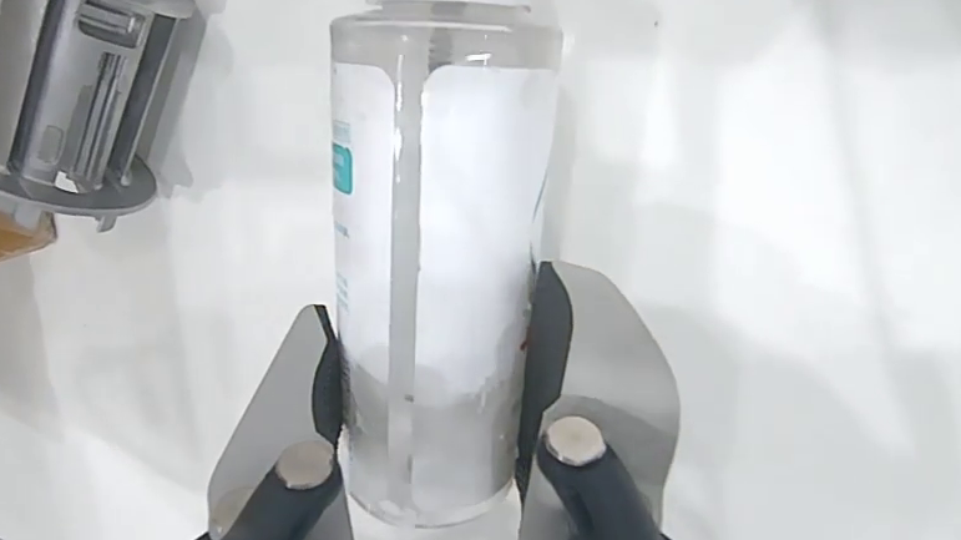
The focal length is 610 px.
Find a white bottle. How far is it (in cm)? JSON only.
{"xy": [444, 80], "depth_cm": 8.4}
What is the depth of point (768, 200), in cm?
12.3
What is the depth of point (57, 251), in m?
0.22
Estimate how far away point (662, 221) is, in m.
0.13
